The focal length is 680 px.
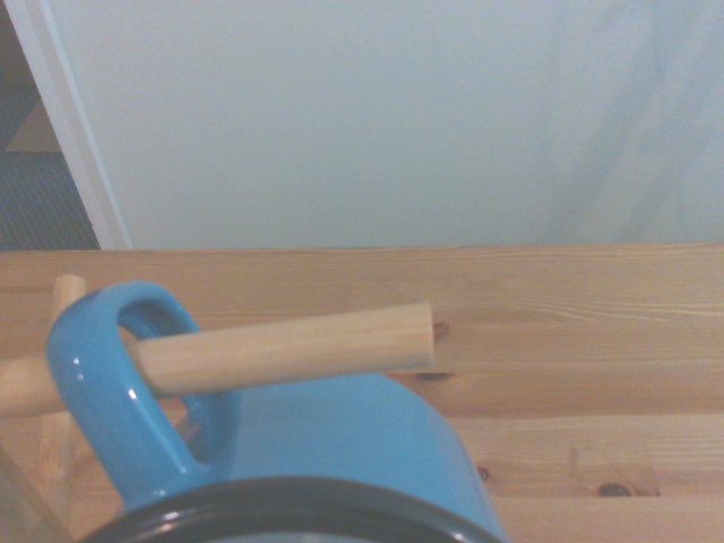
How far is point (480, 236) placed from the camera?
0.94 meters

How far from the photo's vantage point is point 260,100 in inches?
31.71

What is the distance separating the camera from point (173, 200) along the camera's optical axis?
2.970ft

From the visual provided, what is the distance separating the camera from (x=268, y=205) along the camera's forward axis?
2.975ft

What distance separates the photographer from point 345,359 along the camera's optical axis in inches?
3.91

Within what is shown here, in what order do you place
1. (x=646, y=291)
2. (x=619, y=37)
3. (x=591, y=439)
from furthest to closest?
1. (x=619, y=37)
2. (x=646, y=291)
3. (x=591, y=439)

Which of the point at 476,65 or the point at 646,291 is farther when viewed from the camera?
the point at 476,65

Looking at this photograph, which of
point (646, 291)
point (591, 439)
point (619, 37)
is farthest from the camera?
point (619, 37)

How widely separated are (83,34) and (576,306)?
1.973ft

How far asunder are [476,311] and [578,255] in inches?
4.29

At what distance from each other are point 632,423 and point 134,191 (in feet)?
2.25

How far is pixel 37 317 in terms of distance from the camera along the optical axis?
0.53 meters

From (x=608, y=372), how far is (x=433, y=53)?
0.44 meters

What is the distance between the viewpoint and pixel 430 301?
53.0cm

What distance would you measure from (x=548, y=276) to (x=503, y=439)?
0.524 ft

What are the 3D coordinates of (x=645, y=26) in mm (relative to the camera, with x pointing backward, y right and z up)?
(-742, 308, 273)

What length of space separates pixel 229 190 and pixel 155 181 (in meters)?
0.09

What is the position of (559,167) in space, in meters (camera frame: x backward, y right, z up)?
(-0.861, 0.251, 0.140)

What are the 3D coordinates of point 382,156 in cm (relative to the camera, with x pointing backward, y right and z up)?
(-85.3, 3.0, 15.4)

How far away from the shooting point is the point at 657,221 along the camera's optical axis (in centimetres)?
91.5

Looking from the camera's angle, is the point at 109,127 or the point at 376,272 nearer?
the point at 376,272

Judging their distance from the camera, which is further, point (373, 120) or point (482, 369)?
point (373, 120)

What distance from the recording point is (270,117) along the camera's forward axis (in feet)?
2.69
